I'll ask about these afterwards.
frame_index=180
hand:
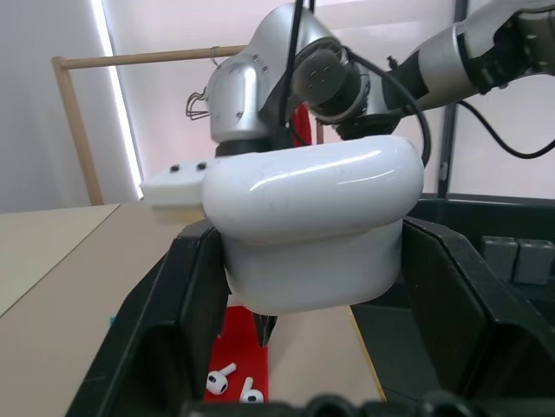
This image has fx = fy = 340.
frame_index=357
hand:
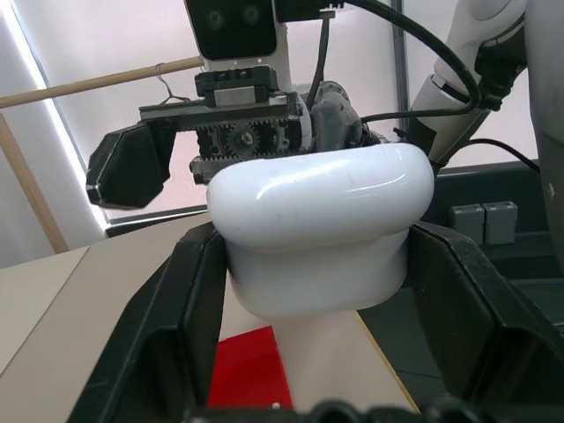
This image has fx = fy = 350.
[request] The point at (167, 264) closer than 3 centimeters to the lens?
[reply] No
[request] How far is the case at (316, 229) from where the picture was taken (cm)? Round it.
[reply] 8 centimeters
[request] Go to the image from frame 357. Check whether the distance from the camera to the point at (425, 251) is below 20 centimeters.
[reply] Yes
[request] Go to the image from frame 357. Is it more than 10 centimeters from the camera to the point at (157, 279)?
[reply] No
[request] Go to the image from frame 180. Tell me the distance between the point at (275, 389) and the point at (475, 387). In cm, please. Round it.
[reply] 22 centimeters
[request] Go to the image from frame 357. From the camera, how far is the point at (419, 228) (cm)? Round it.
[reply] 9 centimeters
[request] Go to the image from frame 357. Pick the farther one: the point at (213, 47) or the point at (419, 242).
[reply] The point at (213, 47)
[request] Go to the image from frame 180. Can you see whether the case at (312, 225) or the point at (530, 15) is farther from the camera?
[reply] The point at (530, 15)
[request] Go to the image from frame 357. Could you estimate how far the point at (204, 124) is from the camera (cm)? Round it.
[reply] 16 centimeters
